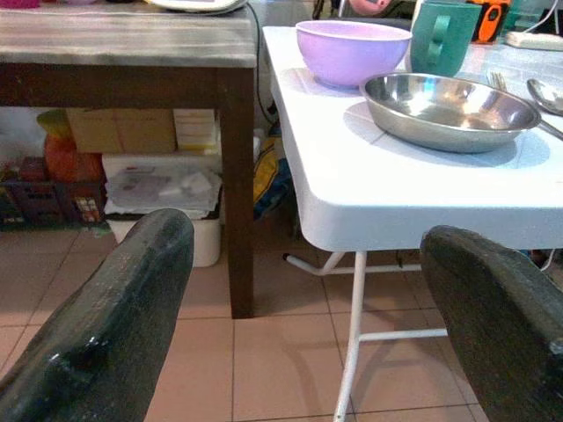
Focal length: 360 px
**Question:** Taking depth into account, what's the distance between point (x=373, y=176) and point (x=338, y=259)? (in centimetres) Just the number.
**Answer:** 63

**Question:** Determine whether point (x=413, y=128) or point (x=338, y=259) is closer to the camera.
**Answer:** point (x=413, y=128)

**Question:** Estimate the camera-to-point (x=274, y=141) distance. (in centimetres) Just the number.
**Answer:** 93

